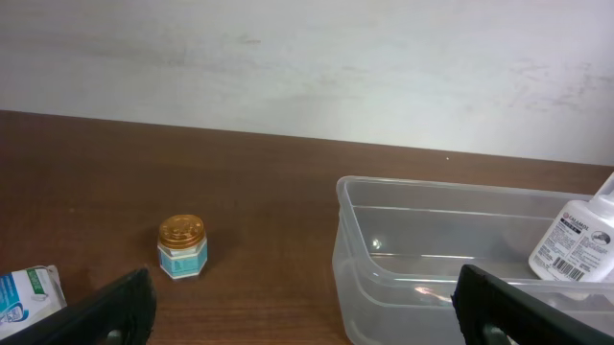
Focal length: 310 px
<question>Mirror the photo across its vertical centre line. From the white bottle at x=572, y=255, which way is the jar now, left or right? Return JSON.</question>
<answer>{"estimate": "right"}</answer>
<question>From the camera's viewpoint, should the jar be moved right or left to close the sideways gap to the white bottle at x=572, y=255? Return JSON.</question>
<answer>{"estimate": "right"}</answer>
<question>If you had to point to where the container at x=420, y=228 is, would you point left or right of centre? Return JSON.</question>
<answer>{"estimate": "right"}</answer>
